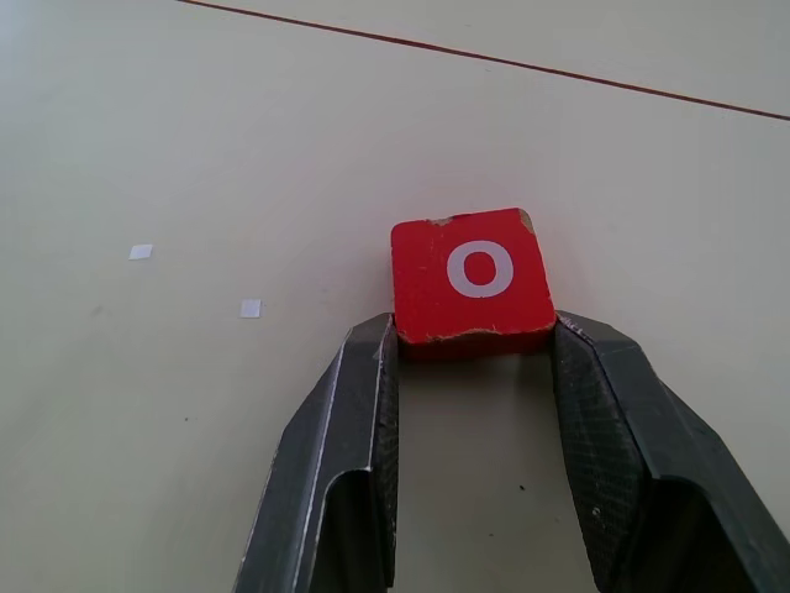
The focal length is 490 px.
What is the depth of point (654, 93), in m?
0.14
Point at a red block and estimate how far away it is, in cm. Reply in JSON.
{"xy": [473, 297], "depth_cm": 9.7}
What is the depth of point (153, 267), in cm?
12.0
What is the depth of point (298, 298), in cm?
10.8
